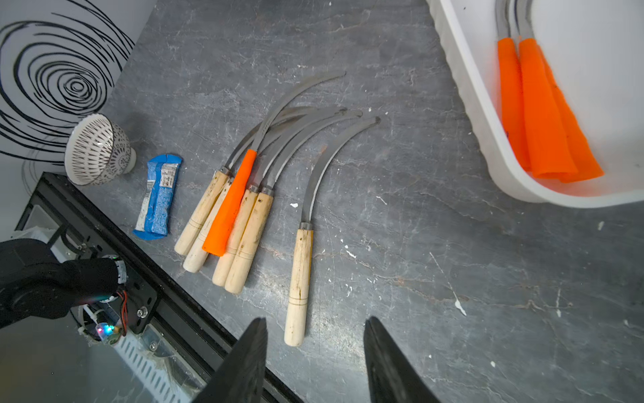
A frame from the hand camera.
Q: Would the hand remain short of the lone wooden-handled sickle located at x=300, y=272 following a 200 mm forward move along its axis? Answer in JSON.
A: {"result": false}
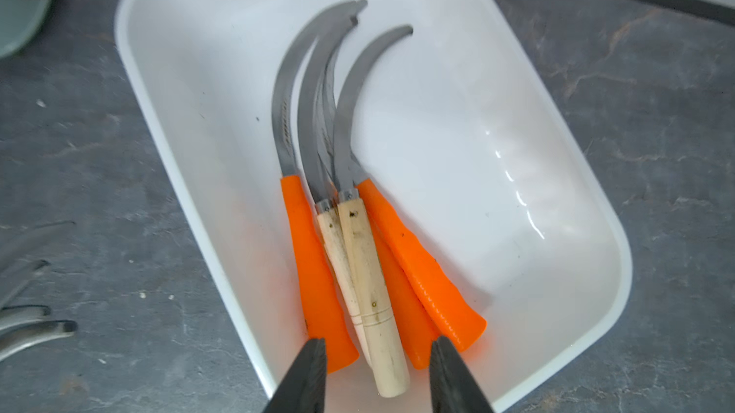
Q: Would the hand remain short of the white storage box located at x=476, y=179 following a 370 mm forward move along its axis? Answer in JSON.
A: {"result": false}
